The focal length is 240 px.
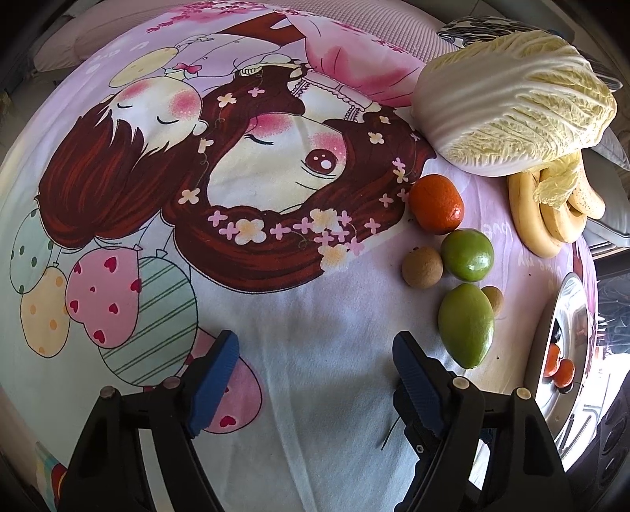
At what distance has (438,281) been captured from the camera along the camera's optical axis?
14.8 cm

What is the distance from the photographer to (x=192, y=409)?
6.1 centimetres

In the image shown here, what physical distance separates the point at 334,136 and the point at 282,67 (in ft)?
0.270

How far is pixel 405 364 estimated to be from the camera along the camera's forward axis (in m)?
0.098

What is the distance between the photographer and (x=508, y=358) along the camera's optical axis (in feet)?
0.507

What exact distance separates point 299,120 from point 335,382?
16.7 cm

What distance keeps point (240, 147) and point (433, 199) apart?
12.3 centimetres

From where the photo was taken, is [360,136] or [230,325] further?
[360,136]

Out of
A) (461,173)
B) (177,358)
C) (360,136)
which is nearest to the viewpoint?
(177,358)

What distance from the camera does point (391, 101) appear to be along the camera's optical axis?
176 mm

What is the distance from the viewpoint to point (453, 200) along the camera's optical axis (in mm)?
128

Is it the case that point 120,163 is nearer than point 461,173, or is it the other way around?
point 120,163

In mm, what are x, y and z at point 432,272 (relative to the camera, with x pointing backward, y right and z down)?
(-128, 68, 1)

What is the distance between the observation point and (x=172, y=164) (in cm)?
12.2

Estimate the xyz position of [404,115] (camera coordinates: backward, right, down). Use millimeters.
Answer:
(-173, 81, -140)

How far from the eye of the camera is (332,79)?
0.516 feet

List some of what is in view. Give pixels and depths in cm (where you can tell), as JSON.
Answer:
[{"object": "tray", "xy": [569, 311]}, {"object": "kiwi", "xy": [422, 267], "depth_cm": 12.9}, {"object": "mandarin", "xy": [436, 203], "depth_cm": 12.9}, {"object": "green fruits", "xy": [467, 325], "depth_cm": 11.9}]

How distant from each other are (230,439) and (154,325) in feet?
0.244
